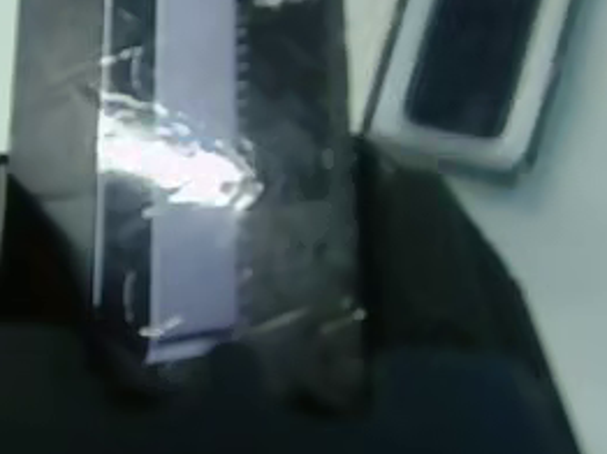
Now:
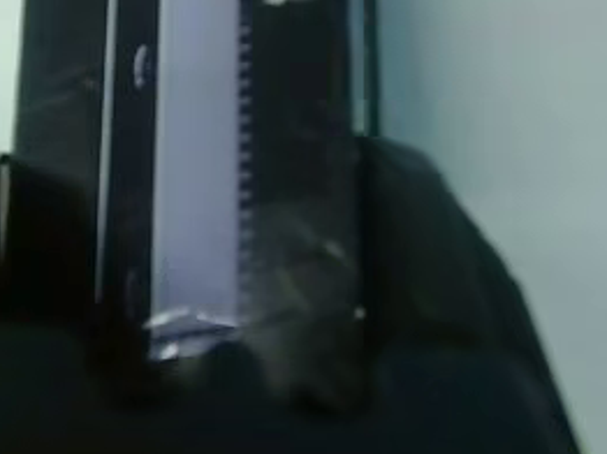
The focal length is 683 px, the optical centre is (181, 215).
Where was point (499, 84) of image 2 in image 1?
out of view
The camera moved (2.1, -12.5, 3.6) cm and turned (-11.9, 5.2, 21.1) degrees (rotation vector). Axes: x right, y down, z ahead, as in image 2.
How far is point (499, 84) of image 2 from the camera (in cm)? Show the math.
Same point in image 1: out of view, so can't triangulate
Depth by eye ≈ 16.4 cm
